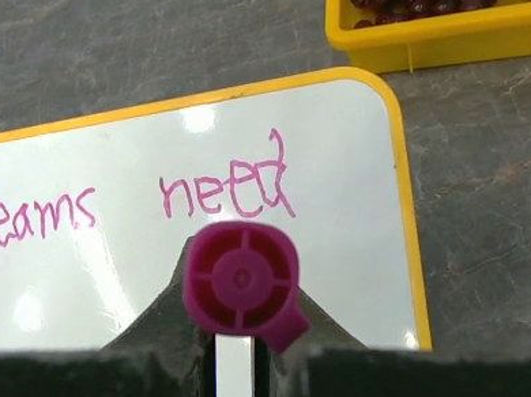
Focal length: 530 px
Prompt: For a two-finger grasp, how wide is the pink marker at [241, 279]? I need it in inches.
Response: 0.6 in.

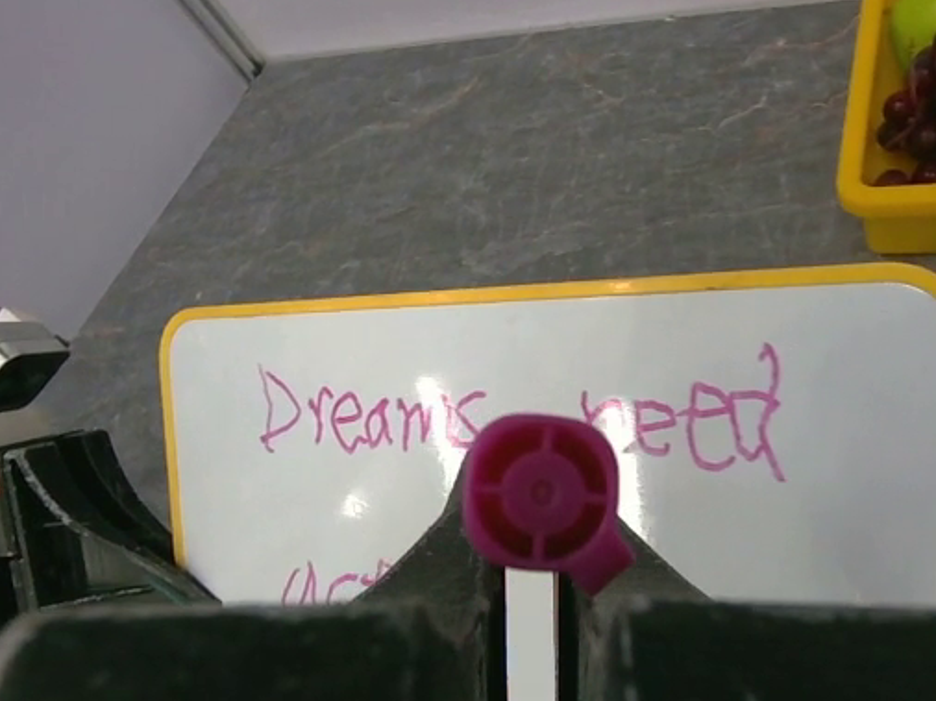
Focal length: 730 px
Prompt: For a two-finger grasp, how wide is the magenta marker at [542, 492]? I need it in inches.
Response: 0.6 in.

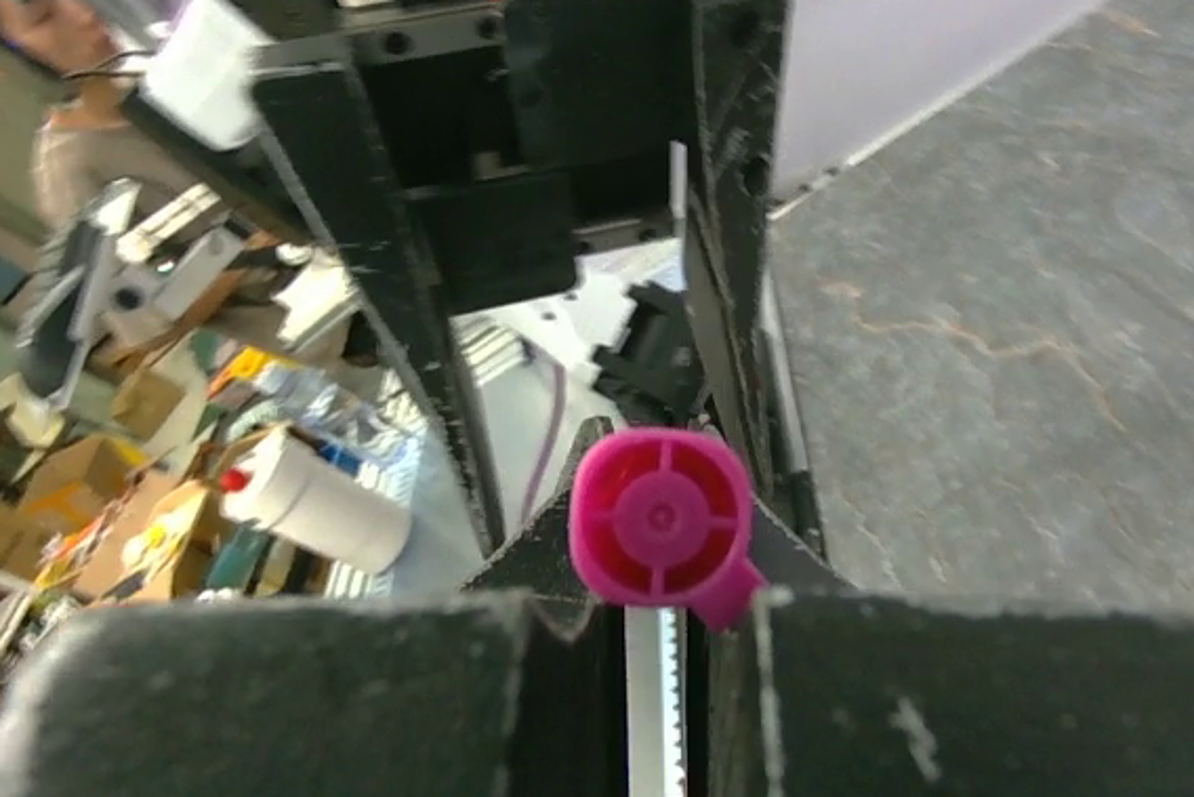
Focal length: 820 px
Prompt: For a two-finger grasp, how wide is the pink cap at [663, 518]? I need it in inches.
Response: 0.6 in.

